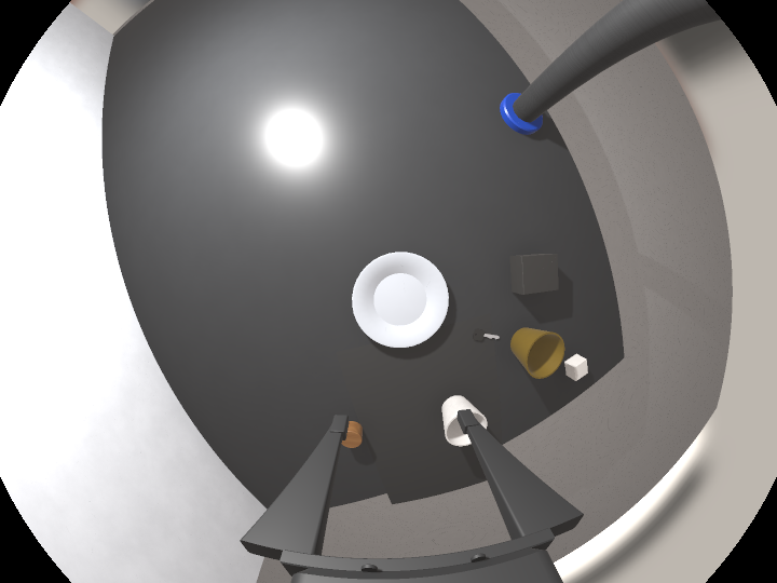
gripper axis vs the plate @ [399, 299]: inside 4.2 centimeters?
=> yep
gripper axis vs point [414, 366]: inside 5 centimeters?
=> nope
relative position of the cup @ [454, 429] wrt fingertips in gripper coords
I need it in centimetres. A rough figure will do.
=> right by 12 / down by 21 / forward by 25
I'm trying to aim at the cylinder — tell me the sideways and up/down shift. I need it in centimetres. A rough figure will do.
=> left by 7 / down by 22
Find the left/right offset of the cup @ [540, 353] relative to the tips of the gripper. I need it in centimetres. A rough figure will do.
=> right by 28
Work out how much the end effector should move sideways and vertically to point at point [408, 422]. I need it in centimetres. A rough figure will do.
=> right by 3 / down by 22
